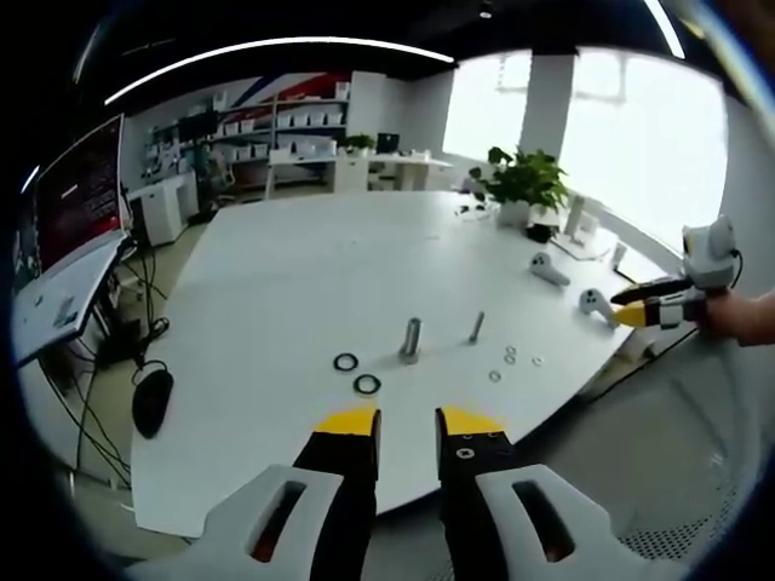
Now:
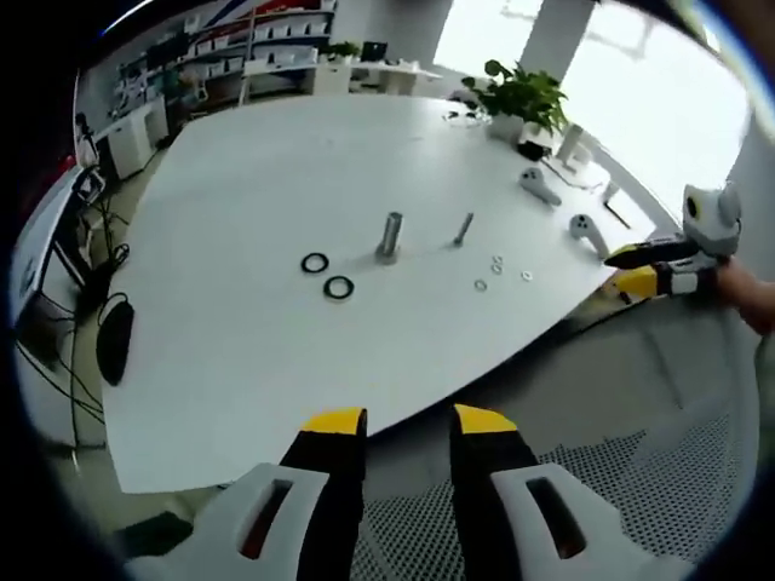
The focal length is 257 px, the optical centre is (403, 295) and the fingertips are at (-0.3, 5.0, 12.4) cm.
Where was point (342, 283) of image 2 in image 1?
[370, 380]
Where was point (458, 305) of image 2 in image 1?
[475, 397]
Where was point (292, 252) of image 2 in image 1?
[324, 351]
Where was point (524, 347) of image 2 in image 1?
[536, 429]
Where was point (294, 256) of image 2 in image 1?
[326, 355]
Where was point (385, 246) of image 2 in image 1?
[407, 348]
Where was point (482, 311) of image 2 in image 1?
[498, 400]
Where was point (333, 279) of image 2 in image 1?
[362, 376]
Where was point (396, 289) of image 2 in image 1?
[419, 386]
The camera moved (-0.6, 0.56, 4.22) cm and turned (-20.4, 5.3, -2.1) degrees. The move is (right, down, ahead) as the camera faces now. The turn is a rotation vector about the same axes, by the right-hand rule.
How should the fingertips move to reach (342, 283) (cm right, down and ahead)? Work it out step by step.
In image 1: (370, 380)
Lens distortion: small
Without the rotation = (370, 380) rotated by (20.4, -5.3, 2.1) degrees = (346, 284)
Shift in x = 346 - 342 = 4 px, too small to triangulate
Depth ~ 29.7 cm
Right of the camera ~ -7.3 cm
Down from the camera ~ -1.4 cm
Offset = (right, down, depth) - fingertips = (-7.3, -1.4, 29.7) - (-0.3, 5.0, 12.4) = (-7.0, -6.4, 17.3) cm
Would closing now pinch that exact spot? no
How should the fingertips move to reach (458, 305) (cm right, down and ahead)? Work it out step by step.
In image 1: (475, 397)
Lens distortion: too large to triangulate
Depth ~ 31.4 cm
Right of the camera = (x - centre x) * depth / focal length = (458 - 403) * 31.4 / 257 = 6.7 cm
Down from the camera = (y - centre y) * depth / focal length = (305 - 295) * 31.4 / 257 = 1.2 cm
Offset = (right, down, depth) - fingertips = (6.7, 1.2, 31.4) - (-0.3, 5.0, 12.4) = (7.0, -3.8, 19.0) cm
Would closing now pinch that exact spot? no
